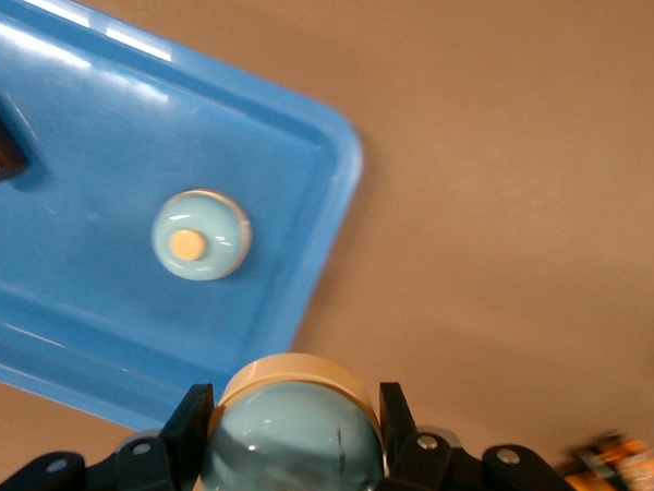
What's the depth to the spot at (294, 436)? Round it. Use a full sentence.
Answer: The z-distance from the camera to the spot at (294, 436) is 0.12 metres.
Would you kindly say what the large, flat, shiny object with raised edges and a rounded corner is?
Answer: It is a blue tray.
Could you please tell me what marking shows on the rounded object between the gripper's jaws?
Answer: A thin dark streak
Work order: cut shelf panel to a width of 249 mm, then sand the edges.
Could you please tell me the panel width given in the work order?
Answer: 249 mm
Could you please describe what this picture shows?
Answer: A black gripper holds a rounded pale teal object with a tan rim over a brown surface, beside a blue tray with a round pale teal piece on it.
